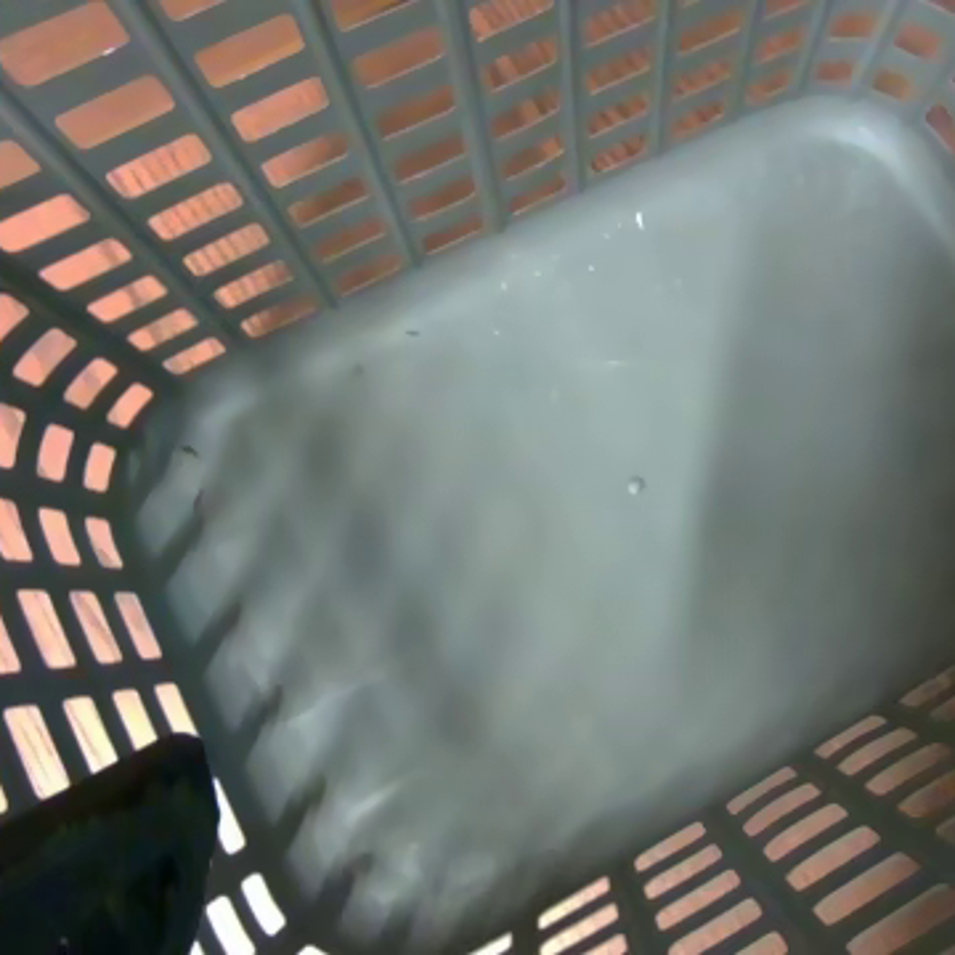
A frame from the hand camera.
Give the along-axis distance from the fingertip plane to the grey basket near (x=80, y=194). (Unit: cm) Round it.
Approximately 15 cm.

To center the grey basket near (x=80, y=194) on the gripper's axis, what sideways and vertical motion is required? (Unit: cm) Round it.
It's 13 cm to the left and 4 cm up.

